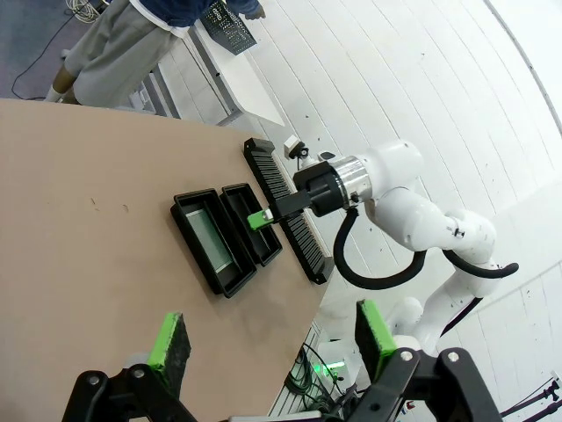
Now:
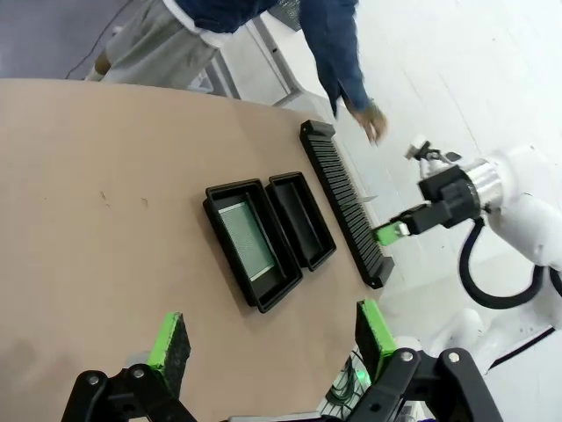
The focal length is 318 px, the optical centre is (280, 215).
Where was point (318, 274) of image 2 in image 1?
[268, 269]
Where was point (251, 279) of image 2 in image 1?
[216, 272]
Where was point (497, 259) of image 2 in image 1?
[435, 256]
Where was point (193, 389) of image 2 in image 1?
hidden
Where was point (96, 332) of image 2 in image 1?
[98, 314]
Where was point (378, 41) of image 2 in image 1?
[313, 61]
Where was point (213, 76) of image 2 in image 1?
[155, 100]
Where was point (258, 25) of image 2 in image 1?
[202, 50]
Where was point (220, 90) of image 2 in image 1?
[162, 111]
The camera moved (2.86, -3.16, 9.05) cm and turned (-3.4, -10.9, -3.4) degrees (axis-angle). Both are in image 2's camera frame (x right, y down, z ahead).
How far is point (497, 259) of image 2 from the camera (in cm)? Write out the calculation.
Same point in image 1: (435, 256)
Lens distortion: too large to triangulate
Estimated depth ≈ 155.1 cm
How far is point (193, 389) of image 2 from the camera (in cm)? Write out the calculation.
Same point in image 1: hidden, so can't triangulate
Estimated depth ≈ 31.7 cm
